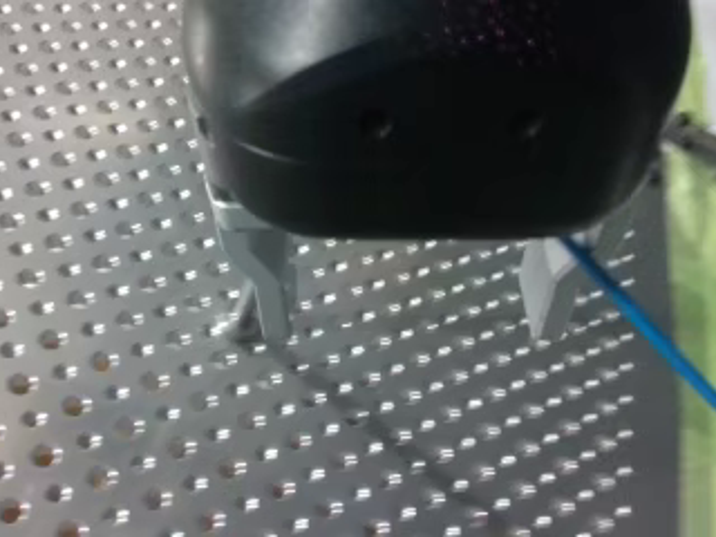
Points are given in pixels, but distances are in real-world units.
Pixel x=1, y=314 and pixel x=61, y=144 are 0.088 metres apart.
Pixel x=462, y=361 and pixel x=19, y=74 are 0.244 metres apart.
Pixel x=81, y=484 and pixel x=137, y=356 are 0.051 metres apart.
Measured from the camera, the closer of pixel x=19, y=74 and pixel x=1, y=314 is pixel x=1, y=314.
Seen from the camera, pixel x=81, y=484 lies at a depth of 0.230 metres.
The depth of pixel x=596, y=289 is 0.380 metres.
